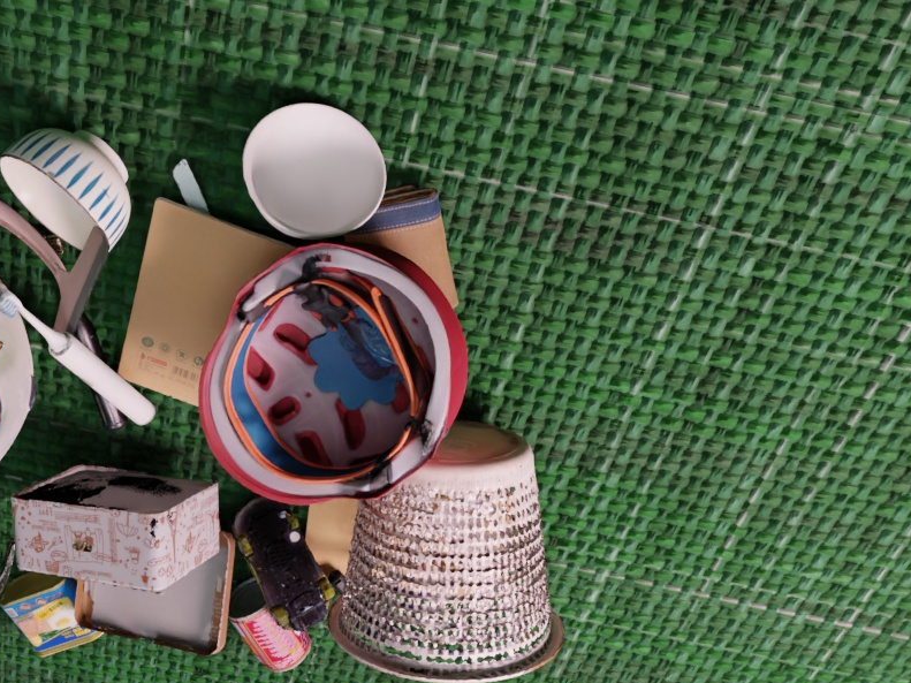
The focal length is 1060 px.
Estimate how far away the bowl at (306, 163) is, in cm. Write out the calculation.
Edges: (242, 172), (386, 172)
True size ~ 12.0 cm
Apparent size = 386 - 242 = 144 px
Depth = focal length * true size / apparent size = 1060 * 12.0 / 144 = 88.3 cm
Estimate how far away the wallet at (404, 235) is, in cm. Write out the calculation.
Edges: (345, 236), (457, 304)
True size ~ 11.5 cm
Apparent size = sqrt((457 - 345)**2 + (304 - 236)**2) = 131 px
Depth = focal length * true size / apparent size = 1060 * 11.5 / 131 = 93.1 cm
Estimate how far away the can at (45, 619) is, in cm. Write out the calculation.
Edges: (25, 573), (66, 650)
True size ~ 10.0 cm
Apparent size = sqrt((66 - 25)**2 + (650 - 573)**2) = 87 px
Depth = focal length * true size / apparent size = 1060 * 10.0 / 87 = 121.8 cm
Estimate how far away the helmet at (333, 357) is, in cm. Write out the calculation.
Edges: (201, 372), (467, 372)
True size ~ 22.8 cm
Apparent size = 467 - 201 = 266 px
Depth = focal length * true size / apparent size = 1060 * 22.8 / 266 = 90.9 cm
